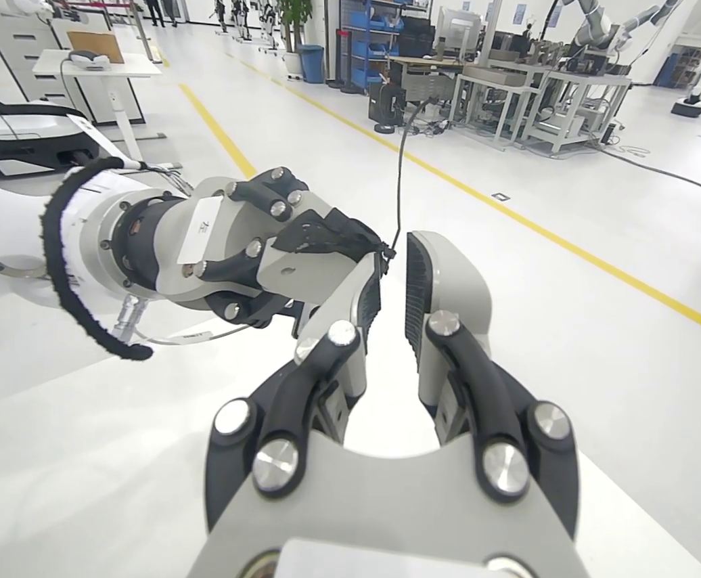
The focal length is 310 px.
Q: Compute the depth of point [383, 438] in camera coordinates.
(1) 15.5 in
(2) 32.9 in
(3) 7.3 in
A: (1)
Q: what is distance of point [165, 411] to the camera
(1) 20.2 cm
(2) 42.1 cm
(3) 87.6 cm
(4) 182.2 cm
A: (2)
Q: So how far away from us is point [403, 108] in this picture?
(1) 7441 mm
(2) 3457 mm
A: (2)
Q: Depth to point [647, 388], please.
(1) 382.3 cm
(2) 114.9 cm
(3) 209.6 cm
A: (2)
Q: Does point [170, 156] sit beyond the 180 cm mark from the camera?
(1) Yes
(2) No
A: (1)
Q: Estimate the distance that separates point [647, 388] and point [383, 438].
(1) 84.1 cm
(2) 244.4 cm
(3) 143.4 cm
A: (3)
